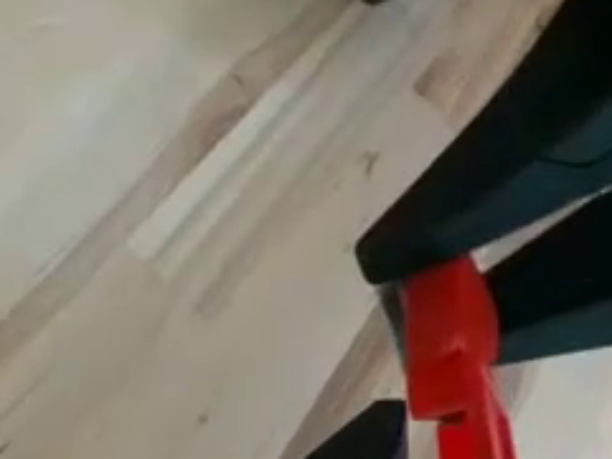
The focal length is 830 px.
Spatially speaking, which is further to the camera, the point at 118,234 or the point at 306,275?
the point at 306,275

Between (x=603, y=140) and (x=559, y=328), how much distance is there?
0.036m

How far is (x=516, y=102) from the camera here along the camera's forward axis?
5.54 inches

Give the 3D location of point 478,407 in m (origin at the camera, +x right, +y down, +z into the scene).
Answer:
(0.027, 0.027, 0.123)

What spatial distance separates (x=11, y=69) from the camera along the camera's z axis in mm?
286

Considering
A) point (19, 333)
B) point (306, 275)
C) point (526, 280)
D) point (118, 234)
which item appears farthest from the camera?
point (306, 275)

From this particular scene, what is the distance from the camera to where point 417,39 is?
0.393 meters

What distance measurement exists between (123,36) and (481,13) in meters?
0.196

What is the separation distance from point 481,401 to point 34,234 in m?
0.187

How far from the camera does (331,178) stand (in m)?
0.343

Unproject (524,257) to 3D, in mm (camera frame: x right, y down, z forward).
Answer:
(43, 5, 159)

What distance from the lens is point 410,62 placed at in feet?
1.263

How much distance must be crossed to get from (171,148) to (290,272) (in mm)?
62

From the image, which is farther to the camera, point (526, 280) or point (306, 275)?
point (306, 275)

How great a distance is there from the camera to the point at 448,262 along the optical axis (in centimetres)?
14.0

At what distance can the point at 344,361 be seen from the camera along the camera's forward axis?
0.320 meters

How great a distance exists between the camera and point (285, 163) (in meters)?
0.333

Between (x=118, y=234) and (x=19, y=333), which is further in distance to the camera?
(x=118, y=234)

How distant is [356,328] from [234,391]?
2.32 inches

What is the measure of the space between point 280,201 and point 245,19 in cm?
7.6

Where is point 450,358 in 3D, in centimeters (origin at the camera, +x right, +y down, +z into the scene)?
(2.3, 2.1, 12.9)

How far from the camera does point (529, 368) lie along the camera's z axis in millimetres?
373

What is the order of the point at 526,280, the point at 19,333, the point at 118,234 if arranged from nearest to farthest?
the point at 526,280
the point at 19,333
the point at 118,234
